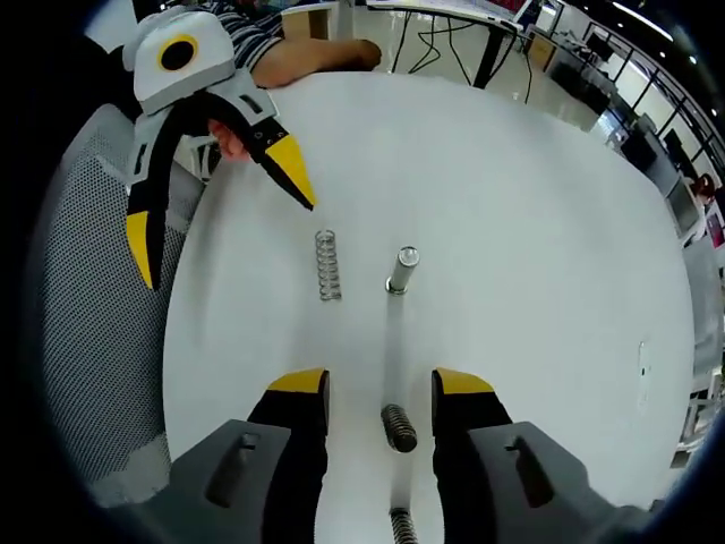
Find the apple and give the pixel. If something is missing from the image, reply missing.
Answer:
missing
Say how far the bare pin at column 401, row 271 is from the surface at column 521, row 304. If something is missing from the image, reply missing.
Answer:
4.9 inches
Give me the range from the camera to the surface at column 522, row 434.
Answer:
1.9 inches
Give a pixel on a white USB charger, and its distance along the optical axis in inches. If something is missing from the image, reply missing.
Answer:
missing
